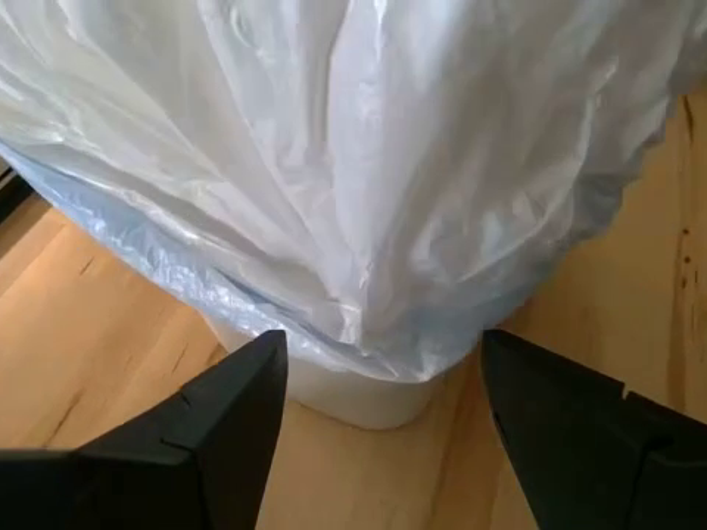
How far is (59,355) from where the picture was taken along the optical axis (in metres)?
0.299

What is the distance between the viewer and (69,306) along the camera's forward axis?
12.66 inches

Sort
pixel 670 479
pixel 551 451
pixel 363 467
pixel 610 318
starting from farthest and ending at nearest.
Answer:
1. pixel 610 318
2. pixel 363 467
3. pixel 551 451
4. pixel 670 479

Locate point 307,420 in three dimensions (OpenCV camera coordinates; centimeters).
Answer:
(-2.6, 8.7, 26.6)

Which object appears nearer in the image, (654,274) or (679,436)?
(679,436)

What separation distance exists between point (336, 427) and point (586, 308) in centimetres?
17.2

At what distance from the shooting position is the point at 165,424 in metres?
0.063

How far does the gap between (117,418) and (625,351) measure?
0.985 feet

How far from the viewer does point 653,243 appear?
0.331 metres

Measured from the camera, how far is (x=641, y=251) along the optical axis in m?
0.328

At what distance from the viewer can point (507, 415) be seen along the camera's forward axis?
0.307 ft

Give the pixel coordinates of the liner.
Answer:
(351, 162)

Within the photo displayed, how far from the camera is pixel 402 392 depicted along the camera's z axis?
22.9 centimetres

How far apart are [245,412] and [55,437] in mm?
257

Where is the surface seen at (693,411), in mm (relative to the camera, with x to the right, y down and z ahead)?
(183, 79, 260)

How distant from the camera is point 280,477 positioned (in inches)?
9.77

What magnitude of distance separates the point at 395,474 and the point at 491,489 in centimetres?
4.8

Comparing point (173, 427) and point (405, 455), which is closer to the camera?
point (173, 427)
